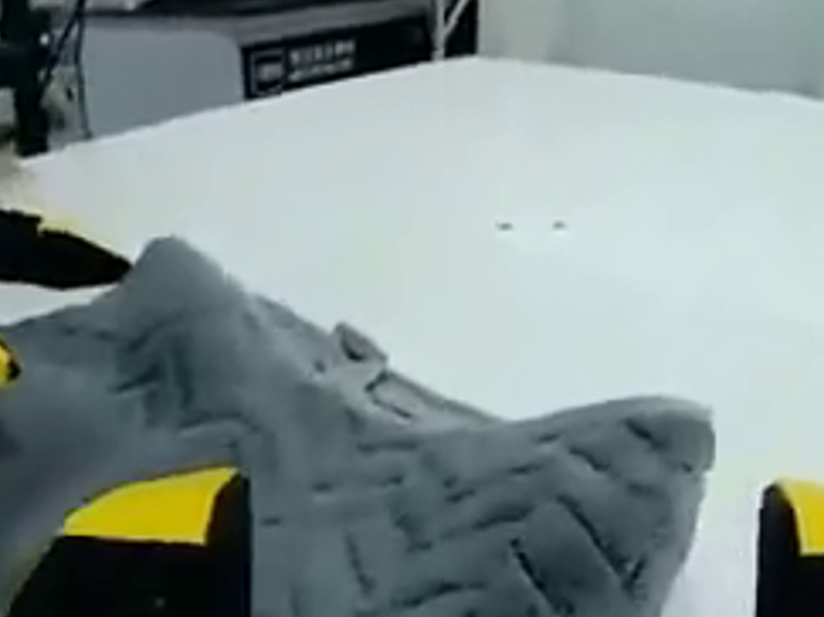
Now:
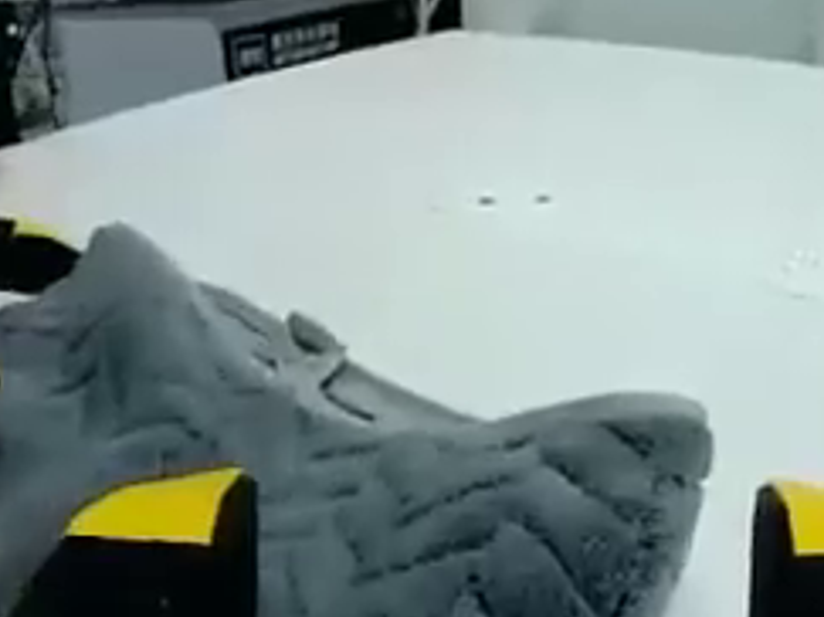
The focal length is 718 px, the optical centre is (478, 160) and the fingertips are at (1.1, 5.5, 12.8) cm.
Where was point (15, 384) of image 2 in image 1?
[71, 379]
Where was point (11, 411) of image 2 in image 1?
[73, 404]
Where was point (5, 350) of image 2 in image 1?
[61, 349]
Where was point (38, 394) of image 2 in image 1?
[99, 390]
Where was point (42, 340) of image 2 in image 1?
[101, 341]
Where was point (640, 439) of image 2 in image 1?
[654, 434]
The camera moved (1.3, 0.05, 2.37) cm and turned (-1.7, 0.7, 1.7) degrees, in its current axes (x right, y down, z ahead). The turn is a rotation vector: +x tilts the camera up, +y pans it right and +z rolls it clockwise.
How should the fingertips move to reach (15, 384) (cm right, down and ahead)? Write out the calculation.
Same point in image 1: (71, 379)
Lens distortion: too large to triangulate
Estimated depth ≈ 18.7 cm
Right of the camera ≈ -14.9 cm
Down from the camera ≈ 7.2 cm
From the fingertips = (right, down, depth) - fingertips = (-14.9, 7.2, 18.7) - (1.1, 5.5, 12.8) = (-16.0, 1.7, 5.9) cm
Between the fingers? no
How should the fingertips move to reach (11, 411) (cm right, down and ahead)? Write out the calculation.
Same point in image 1: (73, 404)
Lens distortion: too large to triangulate
Estimated depth ≈ 17.6 cm
Right of the camera ≈ -14.3 cm
Down from the camera ≈ 7.7 cm
From the fingertips = (right, down, depth) - fingertips = (-14.3, 7.7, 17.6) - (1.1, 5.5, 12.8) = (-15.4, 2.2, 4.8) cm
Between the fingers? no
